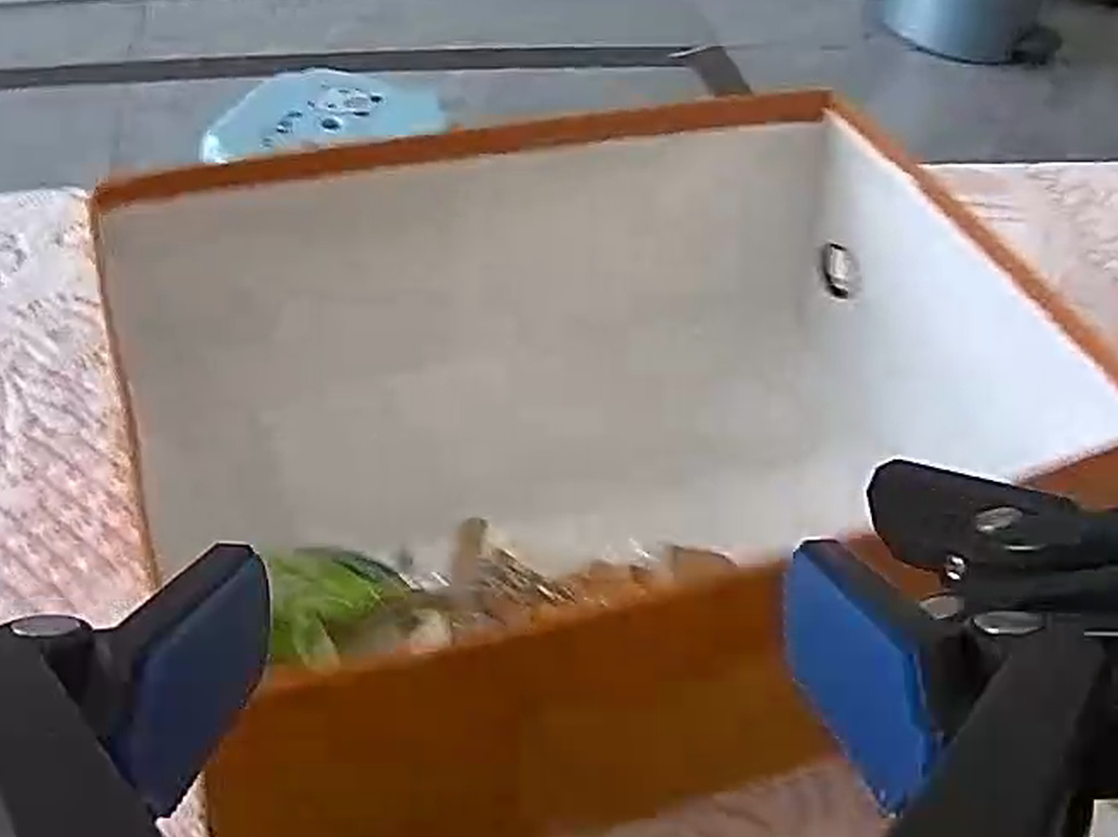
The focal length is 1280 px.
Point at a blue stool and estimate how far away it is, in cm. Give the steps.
Location: (315, 106)
Edge pixels: (213, 123), (431, 92)
Size in the image = √((431 - 213)² + (123 - 92)²) = 220 px
True size ≈ 21.3 cm
Depth = focal length × true size / size in the image = 1280 × 21.3 / 220 = 123.9 cm
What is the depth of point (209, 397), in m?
0.469
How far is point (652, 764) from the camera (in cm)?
34.0
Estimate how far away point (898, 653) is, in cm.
10.9
